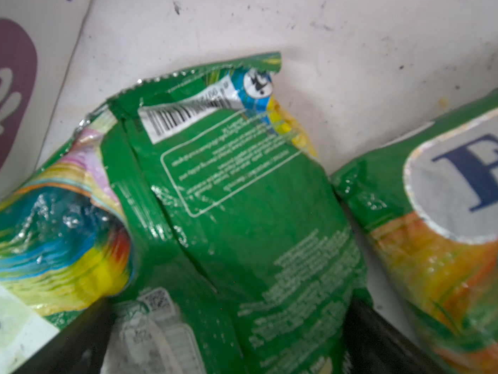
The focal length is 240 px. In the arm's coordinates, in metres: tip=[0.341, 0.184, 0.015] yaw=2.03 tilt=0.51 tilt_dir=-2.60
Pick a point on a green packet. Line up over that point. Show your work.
Green packet: pixel (181, 213)
Going straight down, the gripper lands at: (229, 309)
Offset right in the picture ≈ -0.014 m
Offset up in the picture ≈ 0.038 m
Picture right, in the arm's axes = (cos(yaw), sin(yaw)) = (cos(2.03), sin(2.03)) = (-0.443, 0.896)
Picture up, in the arm's axes = (-sin(yaw), cos(yaw)) = (-0.896, -0.443)
Move = offset right · picture right + offset up · picture up = -0.014 · (-0.443, 0.896) + 0.038 · (-0.896, -0.443) = (-0.028, -0.029) m
Goal = tip + move = (0.341, 0.184) + (-0.028, -0.029) = (0.313, 0.155) m
Distance to move = √((-0.028)² + (-0.029)²) = 0.040 m
Lined up to begin with (within 0.02 m)? 0.040 ≥ 0.02, so no
